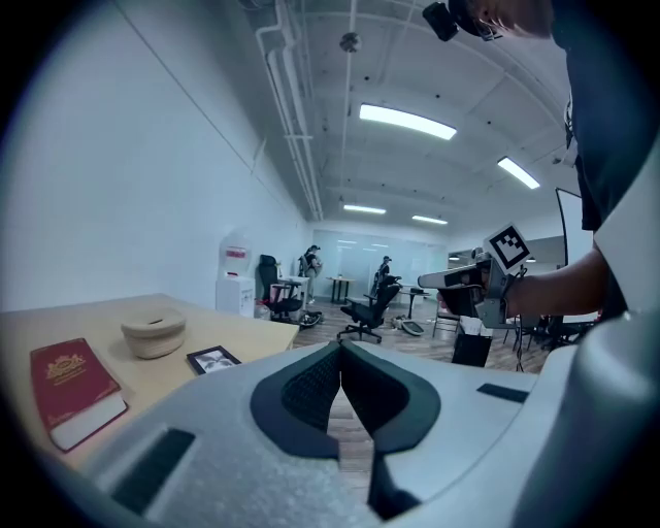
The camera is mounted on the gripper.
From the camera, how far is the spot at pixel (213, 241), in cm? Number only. 126.8
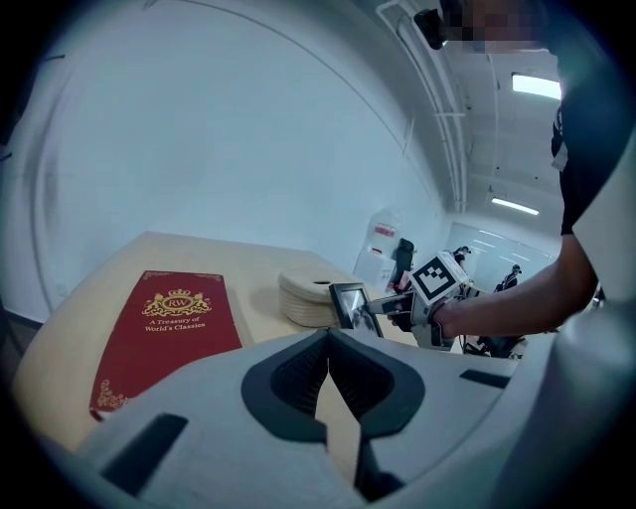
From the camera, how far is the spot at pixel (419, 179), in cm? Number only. 198.0
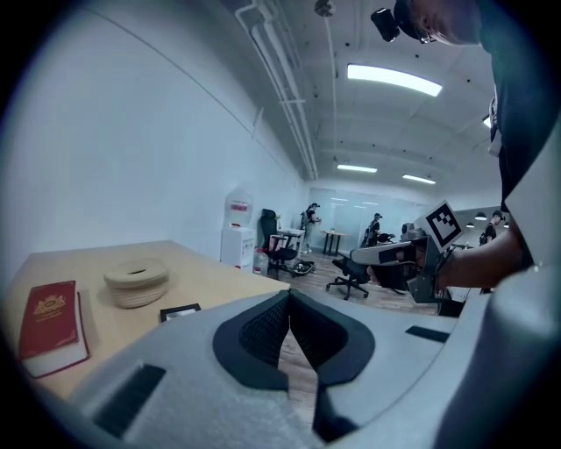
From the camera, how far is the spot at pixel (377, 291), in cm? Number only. 197.8
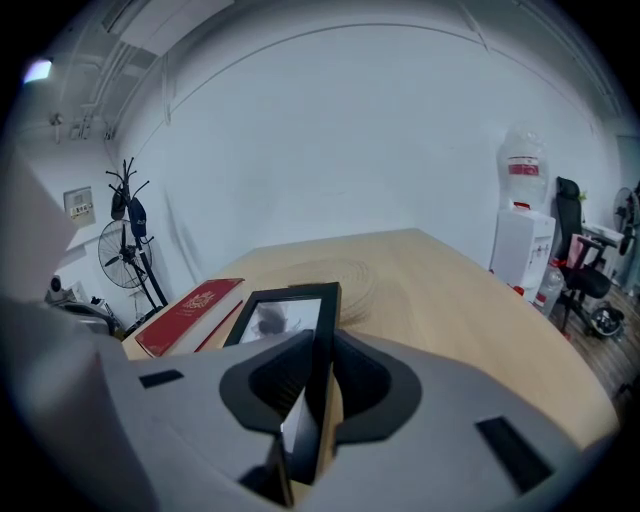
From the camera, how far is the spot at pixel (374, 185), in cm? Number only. 72.1
